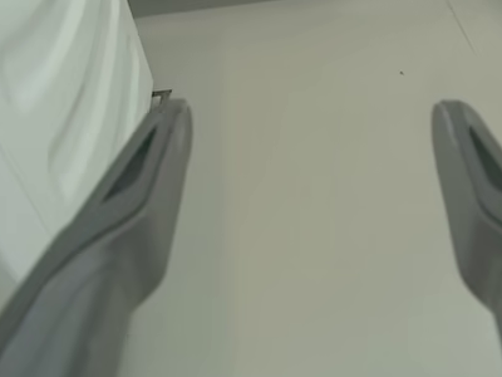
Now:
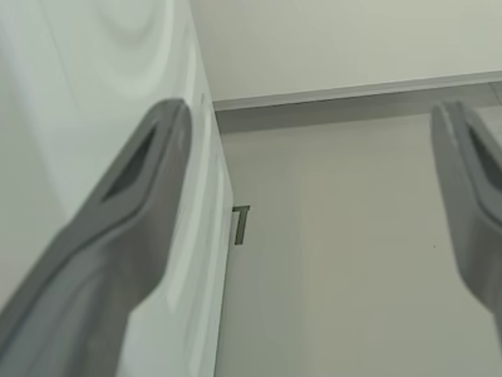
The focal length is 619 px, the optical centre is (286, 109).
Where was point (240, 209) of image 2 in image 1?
[161, 93]
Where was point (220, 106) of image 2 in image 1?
out of view
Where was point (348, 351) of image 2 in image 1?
[272, 236]
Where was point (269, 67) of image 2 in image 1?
out of view
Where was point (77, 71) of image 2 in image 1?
out of view
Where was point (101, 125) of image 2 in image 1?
out of view
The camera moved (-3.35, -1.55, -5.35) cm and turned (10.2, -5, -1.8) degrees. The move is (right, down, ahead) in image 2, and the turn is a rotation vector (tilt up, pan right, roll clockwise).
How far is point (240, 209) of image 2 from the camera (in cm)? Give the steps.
Match in image 1: (161, 93)
Lens distortion: small
Without the rotation = (161, 93) rotated by (-10.2, 5, 1.8) degrees = (214, 200)
Parallax in x = 214 − 240 = -26 px
Pixels from centre = 214 − 286 = -72 px
Depth = (focal length × move right − pixels from centre × move ahead) ÷ parallax = (619 × (-3.35) − (-72) × (-5.35)) ÷ (-26) = (-2073.65 − 385.2) ÷ (-26) = -2458.85 ÷ (-26) = 94.6 cm
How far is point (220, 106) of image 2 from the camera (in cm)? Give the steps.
Match in image 1: out of view, so can't triangulate
Depth by eye ≈ 105.3 cm
